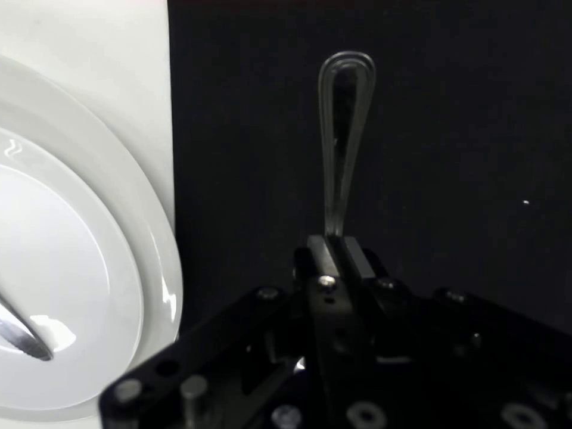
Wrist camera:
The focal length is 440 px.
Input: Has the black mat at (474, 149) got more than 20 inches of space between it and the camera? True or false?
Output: false
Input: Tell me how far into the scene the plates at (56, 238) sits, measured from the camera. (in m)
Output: 0.245 metres
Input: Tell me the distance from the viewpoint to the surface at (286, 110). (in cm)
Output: 22.1 centimetres
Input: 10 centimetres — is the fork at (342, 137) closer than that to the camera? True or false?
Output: false
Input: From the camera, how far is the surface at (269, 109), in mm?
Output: 221 millimetres
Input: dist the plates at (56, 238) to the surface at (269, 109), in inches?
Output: 5.6 inches
